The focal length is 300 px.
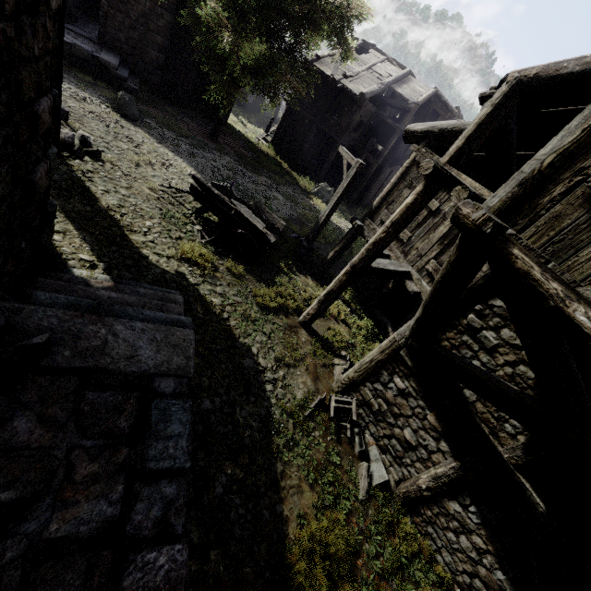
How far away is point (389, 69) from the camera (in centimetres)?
2166

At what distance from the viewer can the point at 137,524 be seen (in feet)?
9.21

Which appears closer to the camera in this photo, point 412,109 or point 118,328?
point 118,328

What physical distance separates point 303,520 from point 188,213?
9.08 metres

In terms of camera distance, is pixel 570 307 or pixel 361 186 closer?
pixel 570 307

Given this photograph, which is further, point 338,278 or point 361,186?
point 361,186

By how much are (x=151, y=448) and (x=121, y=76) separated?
20.3 metres

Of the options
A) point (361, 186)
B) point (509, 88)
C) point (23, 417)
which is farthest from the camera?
point (361, 186)

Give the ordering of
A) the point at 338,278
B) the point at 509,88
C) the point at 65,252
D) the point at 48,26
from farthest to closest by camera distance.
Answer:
1. the point at 338,278
2. the point at 65,252
3. the point at 509,88
4. the point at 48,26

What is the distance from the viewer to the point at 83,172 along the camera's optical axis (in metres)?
8.37

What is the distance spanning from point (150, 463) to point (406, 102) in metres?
24.9

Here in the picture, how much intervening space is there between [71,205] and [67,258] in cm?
206

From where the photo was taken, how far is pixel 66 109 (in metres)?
9.41

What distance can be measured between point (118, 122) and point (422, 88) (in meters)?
20.5

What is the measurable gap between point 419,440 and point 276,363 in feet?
11.3

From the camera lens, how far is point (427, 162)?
233 inches

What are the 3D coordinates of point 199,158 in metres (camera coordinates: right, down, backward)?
(-4.77, -6.78, -14.60)

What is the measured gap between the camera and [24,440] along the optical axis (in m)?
2.81

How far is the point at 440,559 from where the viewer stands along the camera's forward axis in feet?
18.5

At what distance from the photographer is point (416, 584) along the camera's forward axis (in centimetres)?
520

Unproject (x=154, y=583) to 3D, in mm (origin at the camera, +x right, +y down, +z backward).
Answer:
(-1232, 2517, -2586)

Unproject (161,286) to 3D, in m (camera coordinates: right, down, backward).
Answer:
(-3.06, -0.20, -6.74)

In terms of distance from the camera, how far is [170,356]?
4.11 meters
